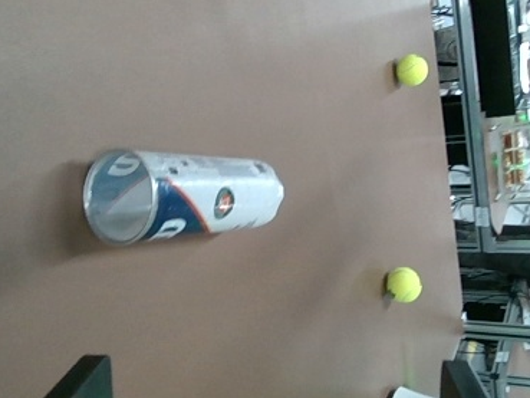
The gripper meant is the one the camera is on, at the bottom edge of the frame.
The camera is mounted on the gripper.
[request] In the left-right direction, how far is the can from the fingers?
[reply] left 0.090 metres
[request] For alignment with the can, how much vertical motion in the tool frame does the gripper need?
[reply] up 0.021 metres
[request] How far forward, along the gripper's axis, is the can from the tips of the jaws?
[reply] 0.348 metres
